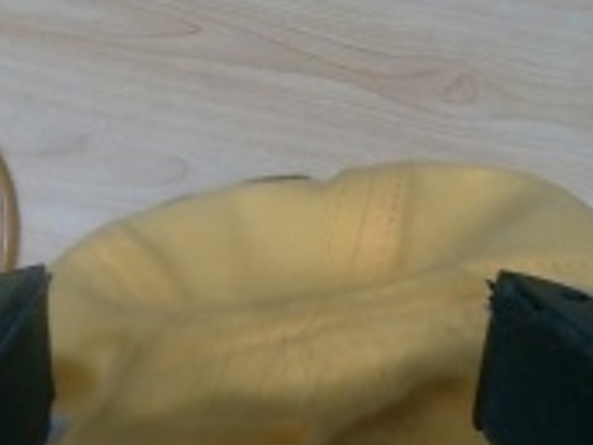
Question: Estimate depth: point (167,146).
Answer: Roughly 284 millimeters from the viewpoint.

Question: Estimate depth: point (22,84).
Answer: Roughly 297 millimeters from the viewpoint.

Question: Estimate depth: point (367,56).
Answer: Roughly 302 millimeters from the viewpoint.

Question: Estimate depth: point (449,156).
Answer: Roughly 282 millimeters from the viewpoint.

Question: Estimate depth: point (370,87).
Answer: Roughly 295 millimeters from the viewpoint.

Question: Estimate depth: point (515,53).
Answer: Roughly 303 millimeters from the viewpoint.

